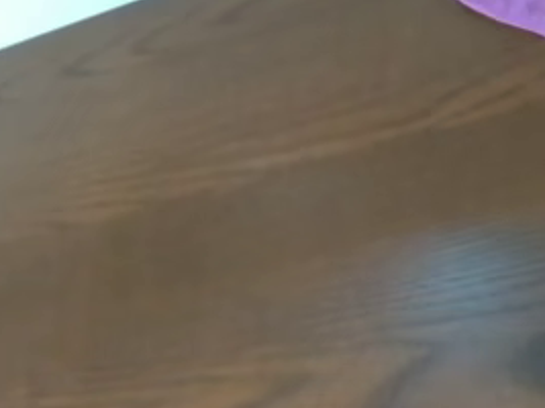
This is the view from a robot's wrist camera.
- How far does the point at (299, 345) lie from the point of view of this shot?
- About 43.3 centimetres.
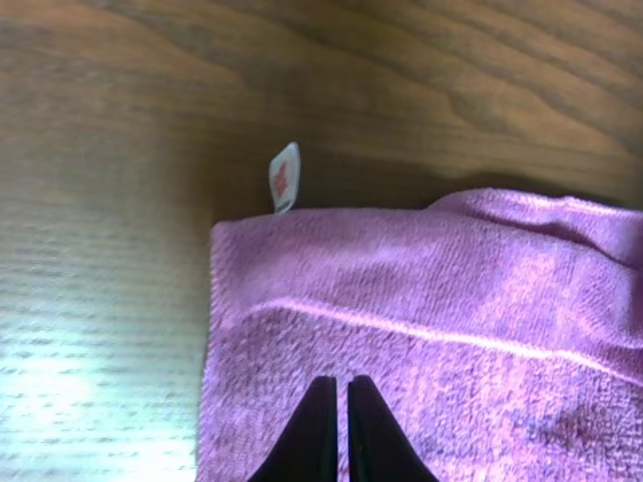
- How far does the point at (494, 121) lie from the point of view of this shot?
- About 17.5 centimetres.
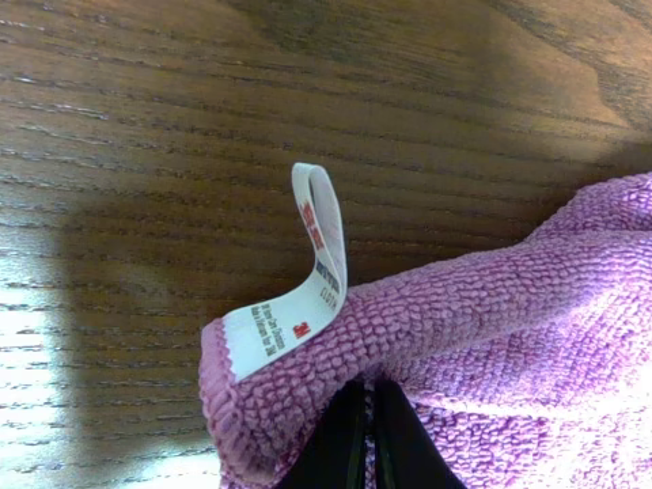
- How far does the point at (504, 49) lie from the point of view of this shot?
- About 9.2 centimetres.
